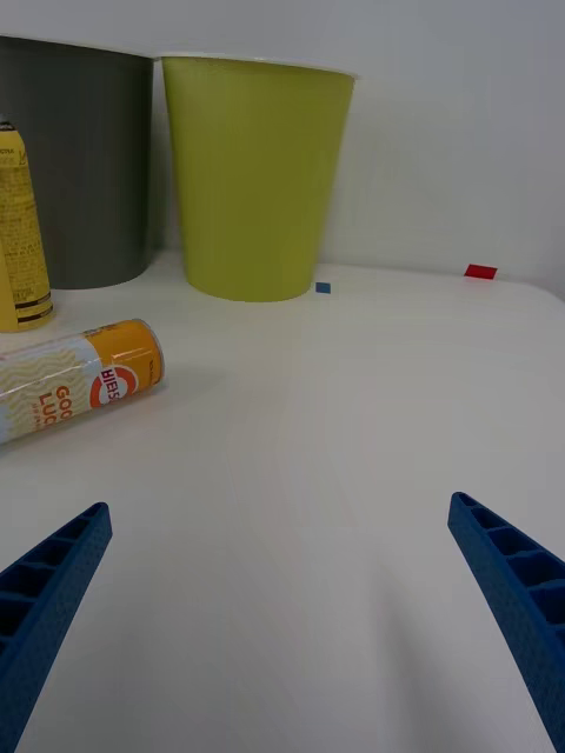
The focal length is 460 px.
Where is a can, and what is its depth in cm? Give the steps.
Location: (73, 379)
Edge pixels: (59, 337), (86, 413)
Size in the image = √((86 − 59)² + (413 − 337)²) = 81 px
Physical size ≈ 5.2 cm
Distance from the camera = focal length × physical size ÷ size in the image = 460 × 5.2 ÷ 81 = 29.5 cm
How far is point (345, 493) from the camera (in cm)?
27.9
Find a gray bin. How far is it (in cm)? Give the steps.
Location: (77, 165)
Edge pixels: (77, 46), (77, 288)
Size in the image = 288 − 46 = 242 px
Physical size ≈ 22.5 cm
Distance from the camera = focal length × physical size ÷ size in the image = 460 × 22.5 ÷ 242 = 42.8 cm
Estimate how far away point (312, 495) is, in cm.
27.6
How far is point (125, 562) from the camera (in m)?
0.225
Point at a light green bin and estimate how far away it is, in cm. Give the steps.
Location: (257, 177)
Edge pixels: (239, 300), (259, 63)
Size in the image = √((259 − 239)² + (300 − 63)²) = 238 px
Physical size ≈ 22.4 cm
Distance from the camera = focal length × physical size ÷ size in the image = 460 × 22.4 ÷ 238 = 43.3 cm
